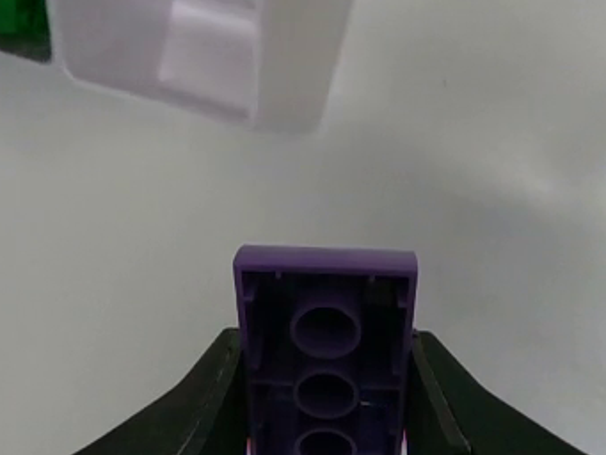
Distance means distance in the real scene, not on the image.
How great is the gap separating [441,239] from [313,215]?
63 millimetres

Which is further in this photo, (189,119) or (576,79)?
(189,119)

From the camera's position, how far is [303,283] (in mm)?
125

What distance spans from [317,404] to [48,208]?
0.31 metres

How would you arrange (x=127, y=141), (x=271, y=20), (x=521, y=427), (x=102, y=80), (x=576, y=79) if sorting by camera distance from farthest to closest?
1. (x=127, y=141)
2. (x=102, y=80)
3. (x=576, y=79)
4. (x=271, y=20)
5. (x=521, y=427)

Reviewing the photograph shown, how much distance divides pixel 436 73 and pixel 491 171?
0.165 feet

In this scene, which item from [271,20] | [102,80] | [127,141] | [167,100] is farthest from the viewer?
[127,141]

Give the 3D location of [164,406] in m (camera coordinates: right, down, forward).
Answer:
(-0.020, 0.026, 0.101)

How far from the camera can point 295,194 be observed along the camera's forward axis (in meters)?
0.34

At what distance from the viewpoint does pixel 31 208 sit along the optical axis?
403 mm

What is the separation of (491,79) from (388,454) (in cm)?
20.8

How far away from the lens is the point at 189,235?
36.6 cm

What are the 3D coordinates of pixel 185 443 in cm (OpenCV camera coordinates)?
(-1.4, 2.7, 8.6)

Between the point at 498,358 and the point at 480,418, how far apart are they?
0.759 ft

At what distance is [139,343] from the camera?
38.4cm

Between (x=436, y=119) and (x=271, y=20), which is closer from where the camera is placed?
(x=271, y=20)

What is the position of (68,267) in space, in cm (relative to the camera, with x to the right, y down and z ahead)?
(-13.0, 2.2, 39.7)

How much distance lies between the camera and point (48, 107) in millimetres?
392

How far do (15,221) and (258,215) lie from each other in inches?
6.04

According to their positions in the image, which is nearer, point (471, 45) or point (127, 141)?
point (471, 45)

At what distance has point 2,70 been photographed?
1.316 feet

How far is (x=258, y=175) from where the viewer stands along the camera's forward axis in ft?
1.15

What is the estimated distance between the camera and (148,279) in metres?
0.38
